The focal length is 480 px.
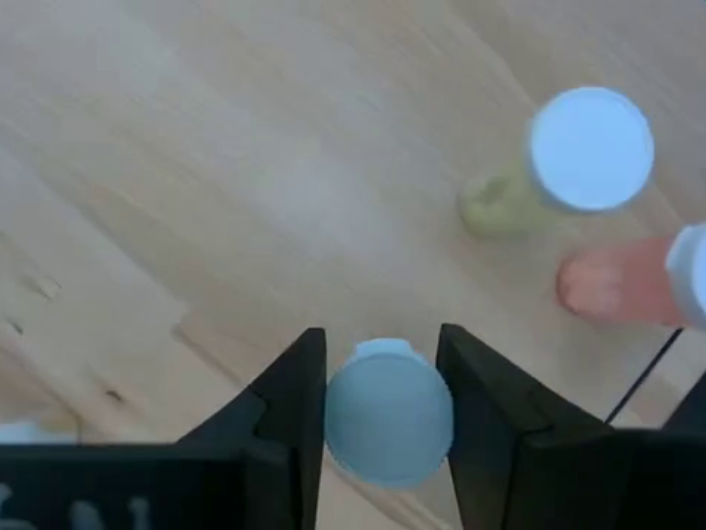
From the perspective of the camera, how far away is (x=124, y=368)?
11.43 inches

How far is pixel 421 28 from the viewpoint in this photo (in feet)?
0.540

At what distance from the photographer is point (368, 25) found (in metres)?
0.164

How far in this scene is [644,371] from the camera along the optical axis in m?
0.161

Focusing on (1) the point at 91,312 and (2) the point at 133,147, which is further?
(1) the point at 91,312

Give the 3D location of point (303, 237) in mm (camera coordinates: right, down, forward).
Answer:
(-16, -9, 157)

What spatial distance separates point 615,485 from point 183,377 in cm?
28.4

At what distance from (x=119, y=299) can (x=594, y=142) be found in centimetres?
28.0

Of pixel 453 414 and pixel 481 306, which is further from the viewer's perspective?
pixel 481 306

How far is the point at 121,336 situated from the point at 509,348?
0.239 m

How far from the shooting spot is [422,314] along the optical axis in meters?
0.158

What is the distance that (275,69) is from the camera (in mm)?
161

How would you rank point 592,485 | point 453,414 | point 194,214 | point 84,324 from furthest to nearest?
point 84,324, point 194,214, point 453,414, point 592,485

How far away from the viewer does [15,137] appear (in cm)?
29.6

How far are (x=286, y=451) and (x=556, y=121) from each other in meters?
0.083

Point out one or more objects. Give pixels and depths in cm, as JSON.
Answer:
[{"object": "yellowish bottle", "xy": [580, 159], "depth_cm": 10.0}, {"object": "reddish bottle", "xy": [696, 274], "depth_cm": 10.3}, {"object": "pale cap", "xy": [389, 414], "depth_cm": 9.2}]

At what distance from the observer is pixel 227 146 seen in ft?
0.517

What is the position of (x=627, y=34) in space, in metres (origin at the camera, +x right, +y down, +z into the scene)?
(0.095, -0.080, 0.169)
